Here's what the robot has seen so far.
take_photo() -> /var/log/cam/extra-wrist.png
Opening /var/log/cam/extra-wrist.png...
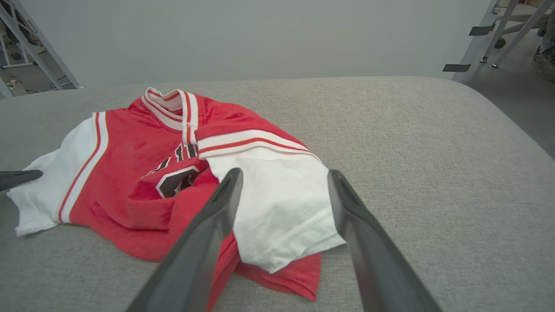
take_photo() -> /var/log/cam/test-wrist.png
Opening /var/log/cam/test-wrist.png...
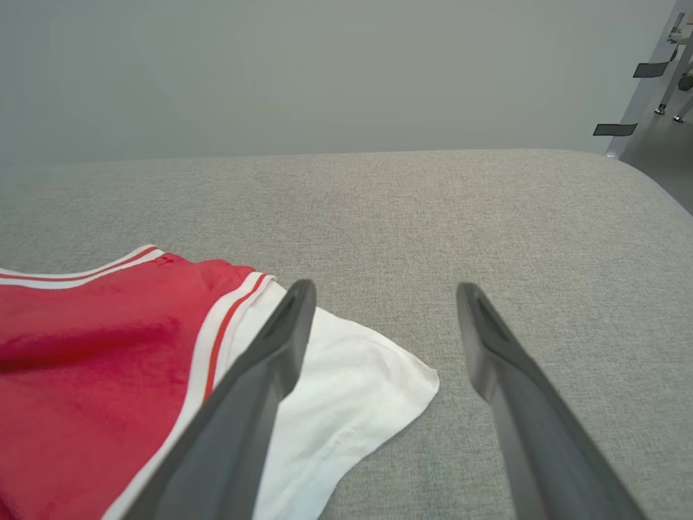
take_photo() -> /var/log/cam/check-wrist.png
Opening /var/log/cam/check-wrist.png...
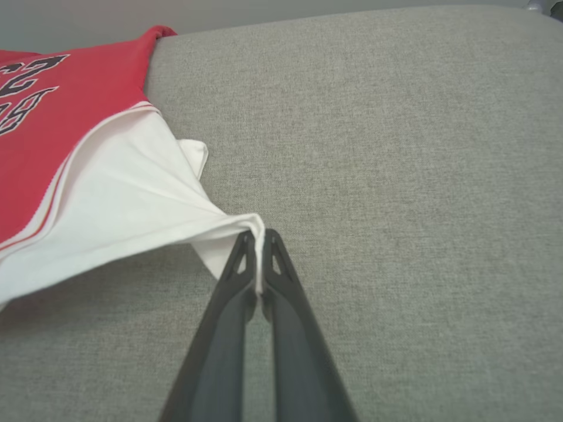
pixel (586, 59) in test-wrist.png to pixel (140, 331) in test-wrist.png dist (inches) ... 24.3
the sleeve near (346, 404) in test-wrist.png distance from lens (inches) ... 7.0
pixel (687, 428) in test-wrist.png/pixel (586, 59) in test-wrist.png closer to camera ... pixel (687, 428) in test-wrist.png
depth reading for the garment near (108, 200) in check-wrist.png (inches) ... 5.6
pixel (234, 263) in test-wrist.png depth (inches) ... 10.1
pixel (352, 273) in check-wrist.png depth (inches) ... 5.8
